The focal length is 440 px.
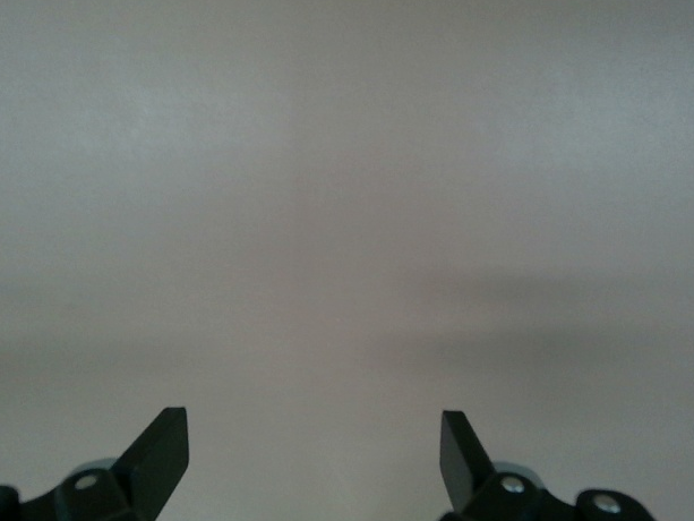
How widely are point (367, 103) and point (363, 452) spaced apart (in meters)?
0.42

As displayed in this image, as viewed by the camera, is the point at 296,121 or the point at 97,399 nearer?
the point at 296,121

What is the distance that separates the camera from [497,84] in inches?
18.83

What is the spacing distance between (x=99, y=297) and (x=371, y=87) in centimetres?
40.1

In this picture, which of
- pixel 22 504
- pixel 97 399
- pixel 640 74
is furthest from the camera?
pixel 97 399

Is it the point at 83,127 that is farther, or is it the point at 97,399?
the point at 97,399

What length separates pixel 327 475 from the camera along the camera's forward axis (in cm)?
56.0

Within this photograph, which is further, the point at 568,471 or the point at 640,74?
the point at 568,471

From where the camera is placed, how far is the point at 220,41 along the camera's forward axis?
1.545 ft

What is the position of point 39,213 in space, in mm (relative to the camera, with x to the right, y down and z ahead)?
(-356, -54, 502)

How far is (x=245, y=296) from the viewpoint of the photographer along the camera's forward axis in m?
0.52

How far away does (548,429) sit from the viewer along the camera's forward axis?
54.7 centimetres

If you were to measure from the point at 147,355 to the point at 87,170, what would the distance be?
0.744 feet

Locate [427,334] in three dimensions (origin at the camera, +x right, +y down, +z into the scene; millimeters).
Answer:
(97, 89, 527)

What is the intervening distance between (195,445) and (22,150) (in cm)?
40.5

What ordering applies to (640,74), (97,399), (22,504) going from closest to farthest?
(22,504) → (640,74) → (97,399)

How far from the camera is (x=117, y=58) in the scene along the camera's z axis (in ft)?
1.55

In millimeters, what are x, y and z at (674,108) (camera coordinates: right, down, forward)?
(363, -169, 482)

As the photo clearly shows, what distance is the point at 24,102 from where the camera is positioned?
1.579 feet

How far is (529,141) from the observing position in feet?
1.60

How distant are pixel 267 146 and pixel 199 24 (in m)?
0.15

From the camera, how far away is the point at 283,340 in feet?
1.74

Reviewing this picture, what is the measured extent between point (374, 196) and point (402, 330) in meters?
0.16
